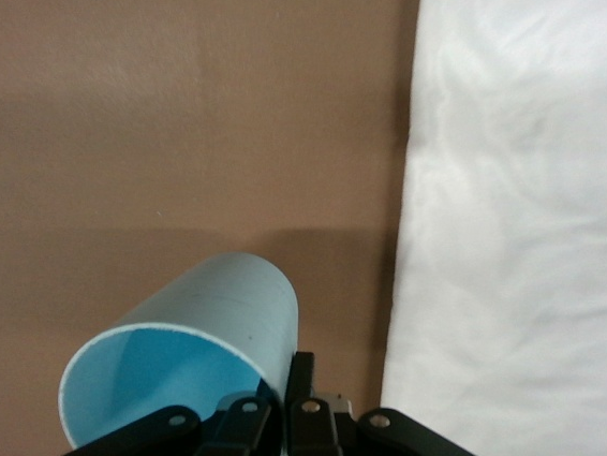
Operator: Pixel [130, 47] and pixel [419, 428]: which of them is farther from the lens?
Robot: pixel [130, 47]
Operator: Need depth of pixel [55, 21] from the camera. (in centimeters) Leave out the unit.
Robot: 21.4
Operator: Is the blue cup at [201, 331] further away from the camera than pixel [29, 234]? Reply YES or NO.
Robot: NO
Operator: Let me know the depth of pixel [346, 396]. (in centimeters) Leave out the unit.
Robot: 27.0
